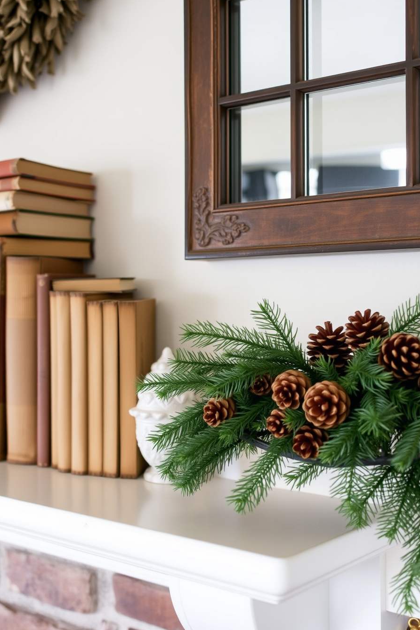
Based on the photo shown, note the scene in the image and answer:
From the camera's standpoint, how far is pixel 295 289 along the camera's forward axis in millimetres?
785

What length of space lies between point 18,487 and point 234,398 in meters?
0.31

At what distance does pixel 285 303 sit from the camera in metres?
0.79

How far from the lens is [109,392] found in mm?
813

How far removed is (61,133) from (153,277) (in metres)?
0.30

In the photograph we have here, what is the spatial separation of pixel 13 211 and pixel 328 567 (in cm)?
60

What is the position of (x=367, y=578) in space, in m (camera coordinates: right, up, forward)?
(0.17, -0.29, 0.72)

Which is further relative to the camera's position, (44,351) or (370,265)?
(44,351)

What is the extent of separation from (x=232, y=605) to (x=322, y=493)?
0.57 ft

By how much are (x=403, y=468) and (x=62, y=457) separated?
502mm

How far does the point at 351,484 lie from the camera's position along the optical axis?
52 cm

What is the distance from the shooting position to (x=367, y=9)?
2.39 feet

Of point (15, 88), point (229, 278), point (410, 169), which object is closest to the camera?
point (410, 169)

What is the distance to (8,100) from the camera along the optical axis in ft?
3.60

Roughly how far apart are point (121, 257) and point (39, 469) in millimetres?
317

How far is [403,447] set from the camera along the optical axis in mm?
501

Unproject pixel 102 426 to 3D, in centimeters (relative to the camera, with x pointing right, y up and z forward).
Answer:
(-13, -14, 82)

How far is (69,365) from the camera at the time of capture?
844 mm

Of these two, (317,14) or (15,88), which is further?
(15,88)

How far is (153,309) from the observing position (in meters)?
0.87

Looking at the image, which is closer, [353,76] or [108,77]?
[353,76]

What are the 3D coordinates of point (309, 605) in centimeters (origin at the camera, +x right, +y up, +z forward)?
(11, -32, 72)

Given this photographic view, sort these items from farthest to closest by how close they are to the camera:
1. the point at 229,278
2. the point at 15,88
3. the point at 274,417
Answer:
the point at 15,88, the point at 229,278, the point at 274,417
